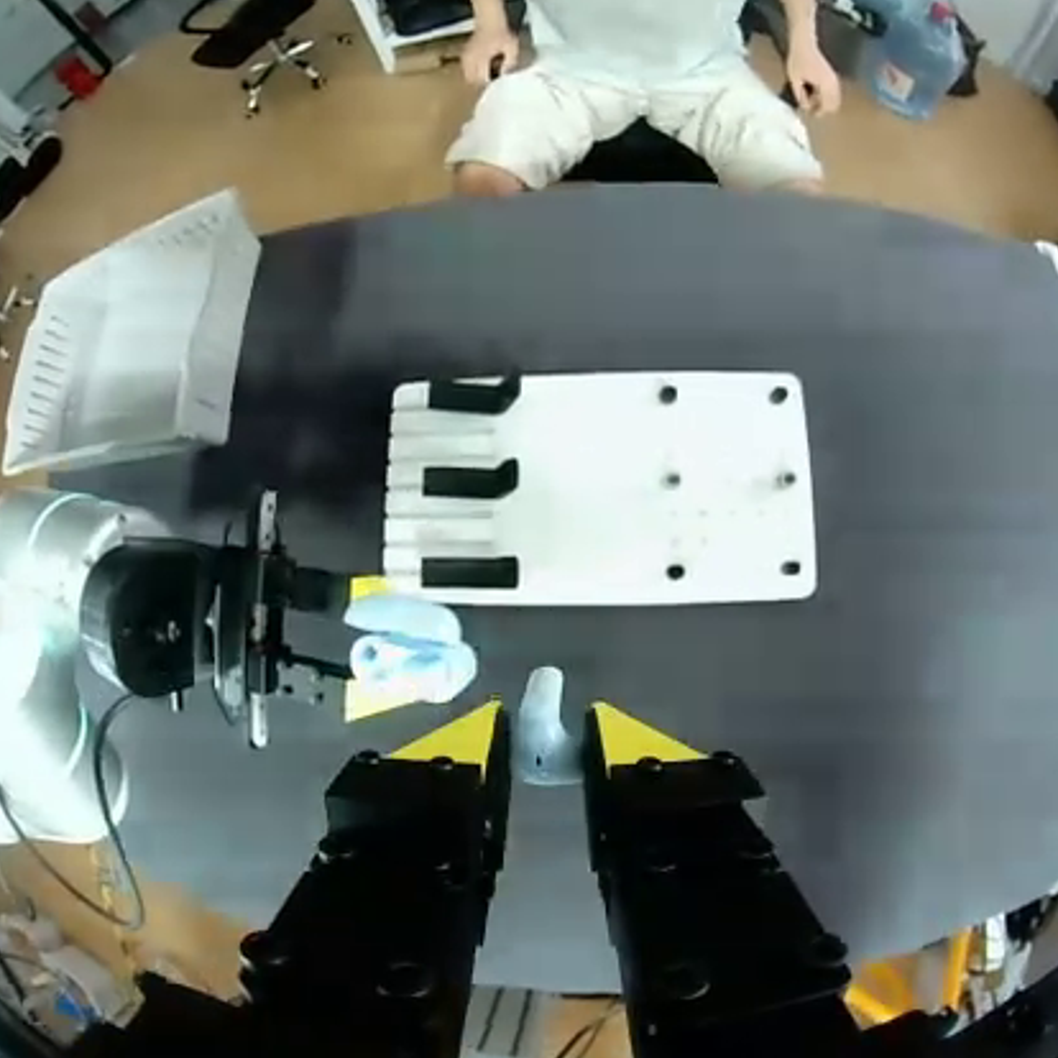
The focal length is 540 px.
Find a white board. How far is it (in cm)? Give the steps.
Position in the image: (660, 494)
Endpoints: (600, 374), (600, 604)
Span in pixels = 604 - 374 = 230 px
True span ≈ 15.8 cm
Distance from the camera = focal length · true span / span in pixels = 540 · 15.8 / 230 = 37.1 cm
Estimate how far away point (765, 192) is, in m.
0.39
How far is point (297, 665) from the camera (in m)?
0.23
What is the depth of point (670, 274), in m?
0.39
